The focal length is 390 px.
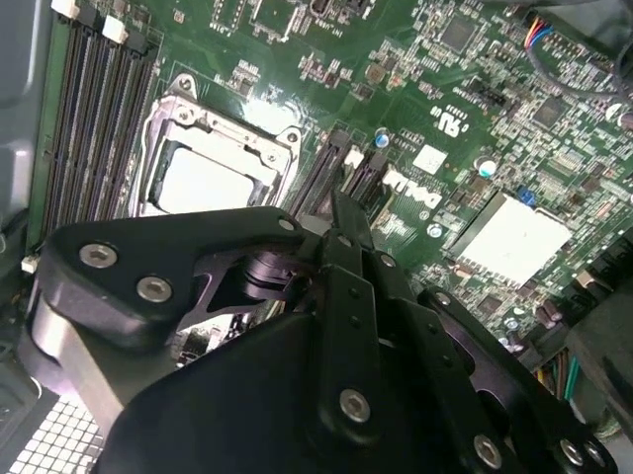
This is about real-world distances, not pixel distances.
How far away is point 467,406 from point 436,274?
0.16 metres

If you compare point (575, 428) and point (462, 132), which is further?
point (462, 132)

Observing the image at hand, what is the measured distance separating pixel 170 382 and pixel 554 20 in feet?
0.65

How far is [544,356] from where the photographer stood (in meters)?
0.23

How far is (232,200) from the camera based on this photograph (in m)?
0.21

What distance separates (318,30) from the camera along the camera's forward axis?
6.73 inches

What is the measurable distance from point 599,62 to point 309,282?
0.17 meters

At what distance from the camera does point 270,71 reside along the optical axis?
18.1 centimetres

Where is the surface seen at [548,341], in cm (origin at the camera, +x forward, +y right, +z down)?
(23.7, 14.2, 6.6)

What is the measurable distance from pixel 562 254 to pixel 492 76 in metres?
0.11

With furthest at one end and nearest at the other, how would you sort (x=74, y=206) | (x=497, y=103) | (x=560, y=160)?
(x=74, y=206) → (x=560, y=160) → (x=497, y=103)

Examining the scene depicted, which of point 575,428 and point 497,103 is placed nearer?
point 575,428

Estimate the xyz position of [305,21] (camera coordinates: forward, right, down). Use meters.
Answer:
(0.170, -0.004, -0.093)

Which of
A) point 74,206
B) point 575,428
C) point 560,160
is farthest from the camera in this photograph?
point 74,206

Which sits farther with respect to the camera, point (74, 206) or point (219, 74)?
point (74, 206)

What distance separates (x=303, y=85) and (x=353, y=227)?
79 millimetres

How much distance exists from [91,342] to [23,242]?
222mm

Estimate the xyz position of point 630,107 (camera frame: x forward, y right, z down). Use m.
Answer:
(0.180, 0.147, -0.059)

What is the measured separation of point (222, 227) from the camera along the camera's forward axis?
0.331 feet

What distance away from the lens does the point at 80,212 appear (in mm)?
224

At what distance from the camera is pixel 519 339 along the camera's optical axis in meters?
0.25

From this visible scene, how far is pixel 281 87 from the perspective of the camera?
0.604 feet

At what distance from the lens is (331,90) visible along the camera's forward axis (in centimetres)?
18.4
